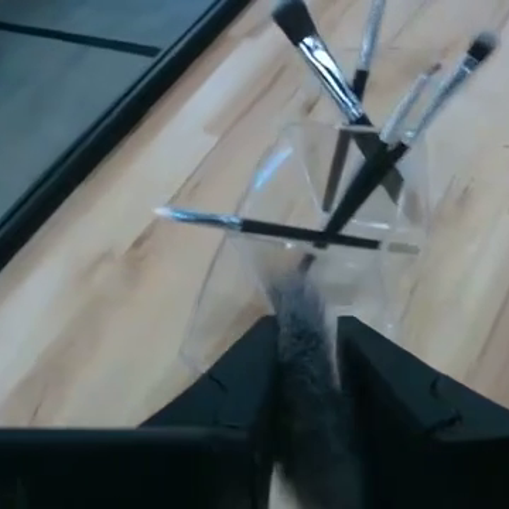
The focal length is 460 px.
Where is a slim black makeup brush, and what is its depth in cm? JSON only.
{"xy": [361, 89], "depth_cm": 24.3}
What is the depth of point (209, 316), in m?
0.283
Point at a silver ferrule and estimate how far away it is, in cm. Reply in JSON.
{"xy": [320, 62], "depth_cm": 23.2}
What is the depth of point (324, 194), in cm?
30.3
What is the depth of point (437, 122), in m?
0.309
